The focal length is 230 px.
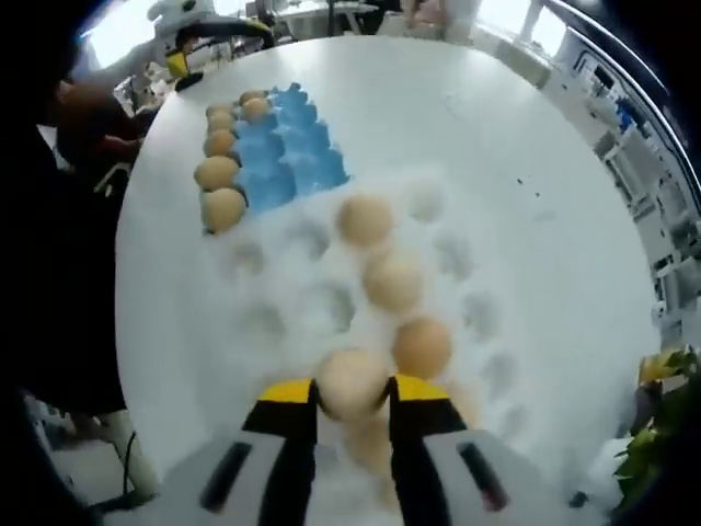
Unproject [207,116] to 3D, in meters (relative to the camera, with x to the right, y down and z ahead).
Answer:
(-0.201, -0.211, 0.215)

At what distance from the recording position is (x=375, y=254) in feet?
0.53

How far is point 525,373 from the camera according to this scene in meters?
0.16

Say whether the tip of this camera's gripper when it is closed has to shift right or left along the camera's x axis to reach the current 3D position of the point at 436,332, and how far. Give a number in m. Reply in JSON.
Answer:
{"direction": "right", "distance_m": 0.041}

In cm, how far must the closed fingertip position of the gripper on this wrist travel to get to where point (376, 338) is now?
2.3

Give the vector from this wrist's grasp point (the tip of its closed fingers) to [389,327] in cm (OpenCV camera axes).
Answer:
(1.2, -1.7, 2.2)

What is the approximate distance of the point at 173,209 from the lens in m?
0.21

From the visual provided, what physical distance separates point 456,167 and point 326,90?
0.24 m

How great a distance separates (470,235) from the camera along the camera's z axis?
0.18m

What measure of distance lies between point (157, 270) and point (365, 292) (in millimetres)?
227

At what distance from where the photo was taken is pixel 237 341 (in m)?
0.15

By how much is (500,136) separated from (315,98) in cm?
29.7

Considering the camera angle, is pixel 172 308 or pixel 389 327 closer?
pixel 389 327

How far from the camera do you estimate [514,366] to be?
0.533 ft

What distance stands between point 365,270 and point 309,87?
1.126ft

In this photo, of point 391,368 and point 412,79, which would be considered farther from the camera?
point 412,79

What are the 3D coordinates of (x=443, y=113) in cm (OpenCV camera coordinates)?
(13.7, -24.1, 27.4)

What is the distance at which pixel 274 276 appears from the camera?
0.529 ft

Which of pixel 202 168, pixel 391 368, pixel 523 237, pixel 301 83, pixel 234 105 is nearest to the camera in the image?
pixel 391 368

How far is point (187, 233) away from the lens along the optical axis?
199 millimetres

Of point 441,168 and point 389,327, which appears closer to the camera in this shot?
point 389,327

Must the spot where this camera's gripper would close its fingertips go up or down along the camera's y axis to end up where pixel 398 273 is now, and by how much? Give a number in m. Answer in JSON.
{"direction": "up", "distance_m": 0.053}

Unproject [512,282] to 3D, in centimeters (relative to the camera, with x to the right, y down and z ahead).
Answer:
(15.8, 1.2, 19.1)

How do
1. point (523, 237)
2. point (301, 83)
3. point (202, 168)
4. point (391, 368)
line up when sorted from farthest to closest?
point (301, 83), point (523, 237), point (202, 168), point (391, 368)

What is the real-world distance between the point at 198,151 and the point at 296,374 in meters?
0.32

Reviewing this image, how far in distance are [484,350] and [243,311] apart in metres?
0.19

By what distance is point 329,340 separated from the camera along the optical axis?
148mm
